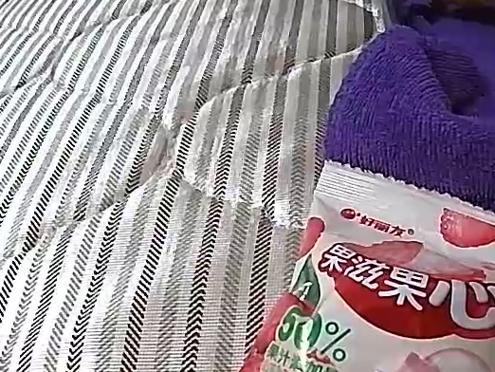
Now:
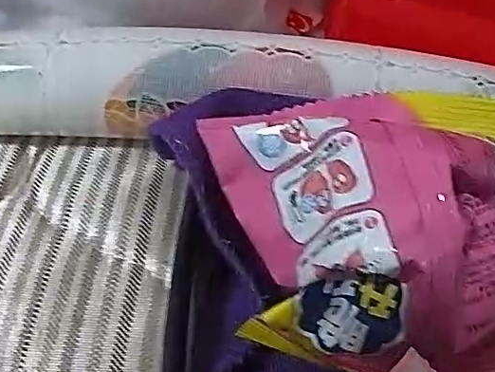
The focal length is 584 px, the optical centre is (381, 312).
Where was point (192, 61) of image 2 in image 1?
out of view
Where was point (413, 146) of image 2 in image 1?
out of view
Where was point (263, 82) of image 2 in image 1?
out of view
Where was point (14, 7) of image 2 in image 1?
out of view
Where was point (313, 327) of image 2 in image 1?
out of view
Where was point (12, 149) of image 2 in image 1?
out of view
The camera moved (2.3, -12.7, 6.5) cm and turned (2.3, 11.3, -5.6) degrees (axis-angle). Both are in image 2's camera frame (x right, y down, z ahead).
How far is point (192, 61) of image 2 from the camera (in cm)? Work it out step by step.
In image 1: out of view, so can't triangulate
Depth by eye ≈ 18.3 cm
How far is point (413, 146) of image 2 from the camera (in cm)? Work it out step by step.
In image 1: out of view, so can't triangulate
Depth by eye ≈ 13.9 cm
